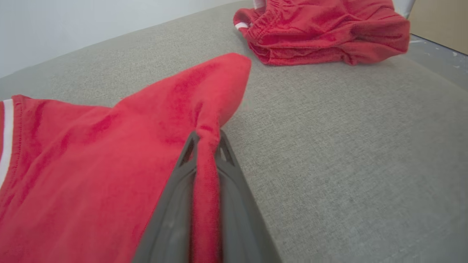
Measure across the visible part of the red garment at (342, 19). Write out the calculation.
Physical size ≈ 18.9 cm
Edges: (233, 20), (405, 19)
Apparent size = sqrt((405 - 233)^2 + (20 - 19)^2) = 172 px
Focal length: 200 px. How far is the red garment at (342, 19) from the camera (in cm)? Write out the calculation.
Distance from the camera = focal length * physical size / apparent size = 200 * 18.9 / 172 = 22.0 cm
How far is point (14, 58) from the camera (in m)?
0.505
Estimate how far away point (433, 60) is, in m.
0.685
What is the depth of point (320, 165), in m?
0.146
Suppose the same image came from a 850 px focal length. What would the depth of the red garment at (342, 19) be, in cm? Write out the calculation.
Distance from the camera = focal length * physical size / apparent size = 850 * 18.9 / 172 = 93.4 cm
